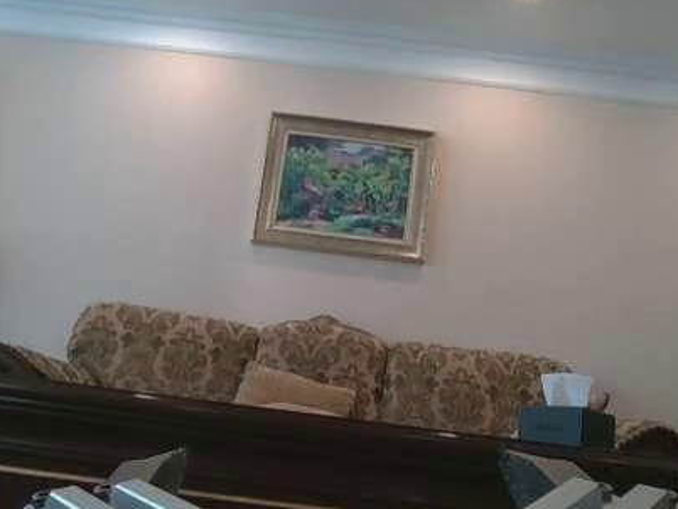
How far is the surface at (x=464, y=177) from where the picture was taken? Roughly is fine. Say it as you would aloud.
Three hundred twenty-three centimetres.
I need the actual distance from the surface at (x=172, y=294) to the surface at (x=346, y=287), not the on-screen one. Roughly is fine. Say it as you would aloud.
Eighty centimetres.
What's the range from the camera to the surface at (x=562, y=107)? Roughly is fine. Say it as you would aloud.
Three hundred thirty-seven centimetres.
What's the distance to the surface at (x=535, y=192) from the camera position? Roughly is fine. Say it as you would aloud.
Three hundred twenty-two centimetres.
